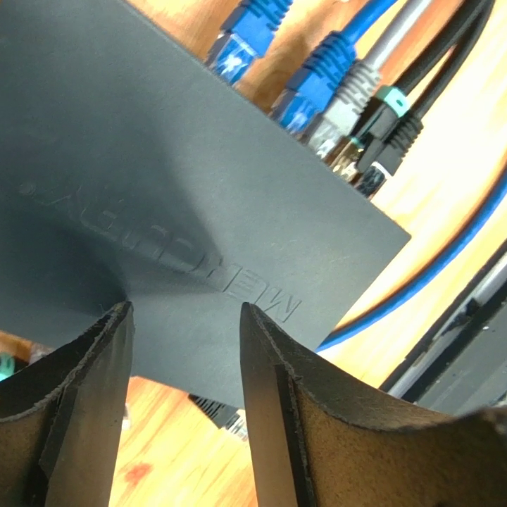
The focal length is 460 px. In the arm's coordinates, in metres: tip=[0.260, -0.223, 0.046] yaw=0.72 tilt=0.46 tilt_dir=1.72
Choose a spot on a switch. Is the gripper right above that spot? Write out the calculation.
Switch: pixel (132, 201)
Going straight down, the gripper lands at: (177, 300)
Offset right in the image: about -0.014 m
Offset up in the image: about 0.039 m
Image right, in the arm's axes = (cos(yaw), sin(yaw)) = (cos(0.72), sin(0.72)) = (0.752, 0.659)
Image up, in the arm's axes = (-sin(yaw), cos(yaw)) = (-0.659, 0.752)
Move = offset right * image right + offset up * image up = -0.014 * (0.752, 0.659) + 0.039 * (-0.659, 0.752) = (-0.036, 0.020) m
Target = tip + move = (0.260, -0.223) + (-0.036, 0.020) = (0.224, -0.203) m
Distance to move = sqrt((-0.036)^2 + 0.020^2) = 0.041 m
Lined up (within 0.02 m)? 0.041 >= 0.02, so no
